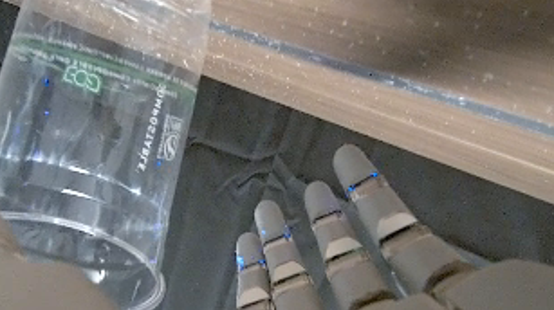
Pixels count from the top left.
Operator: How far is pixel (428,200) from me, looking through this camera?
[A] 44.3 cm
[B] 72.9 cm
Robot: A
Operator: How far would I have to move to get from pixel (452,87) to pixel (157,154) in a straight line?
[A] 6.0 cm
[B] 12.1 cm
Robot: B
Operator: So how far away from us is pixel (452,87) in this picture?
[A] 17.7 cm
[B] 10.8 cm
[C] 6.6 cm
Robot: A
Operator: how far away is pixel (415,51) from pixel (316,22)
[A] 14.0 cm
[B] 9.1 cm
[C] 3.8 cm
[D] 5.8 cm
Robot: C
Operator: Which is the more faraway one, pixel (138,87) or pixel (316,22)?
[A] pixel (316,22)
[B] pixel (138,87)
Robot: A
